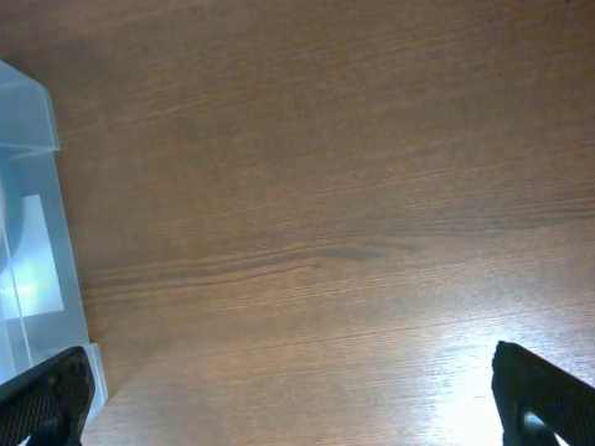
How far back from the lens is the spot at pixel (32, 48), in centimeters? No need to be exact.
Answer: The spot at pixel (32, 48) appears at a camera distance of 40 centimeters.
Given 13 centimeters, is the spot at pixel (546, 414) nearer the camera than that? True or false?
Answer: true
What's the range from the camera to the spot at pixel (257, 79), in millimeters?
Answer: Measured from the camera, the spot at pixel (257, 79) is 389 millimeters away.
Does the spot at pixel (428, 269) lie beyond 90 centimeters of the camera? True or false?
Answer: false
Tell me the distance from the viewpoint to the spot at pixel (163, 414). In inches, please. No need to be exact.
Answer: The spot at pixel (163, 414) is at a depth of 16 inches.
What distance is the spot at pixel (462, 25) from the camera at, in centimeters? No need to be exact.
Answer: The spot at pixel (462, 25) sits 37 centimeters from the camera.
